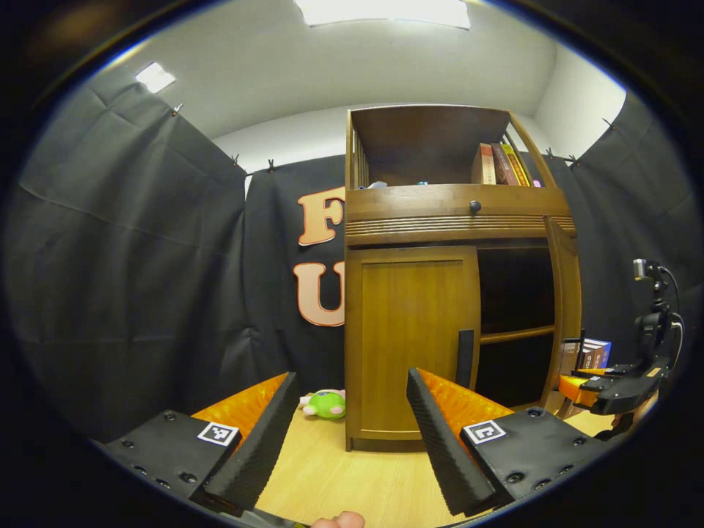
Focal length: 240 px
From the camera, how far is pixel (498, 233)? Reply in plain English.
About 16.9 inches from the camera.

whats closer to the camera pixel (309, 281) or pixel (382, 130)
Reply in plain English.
pixel (382, 130)

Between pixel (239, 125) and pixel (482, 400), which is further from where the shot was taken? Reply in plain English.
Pixel (239, 125) is more distant.

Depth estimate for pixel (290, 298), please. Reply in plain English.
Somewhere near 42.7 inches.

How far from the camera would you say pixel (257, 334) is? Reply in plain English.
That's 40.0 inches.

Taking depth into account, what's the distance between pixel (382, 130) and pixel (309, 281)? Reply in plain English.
~31.3 inches

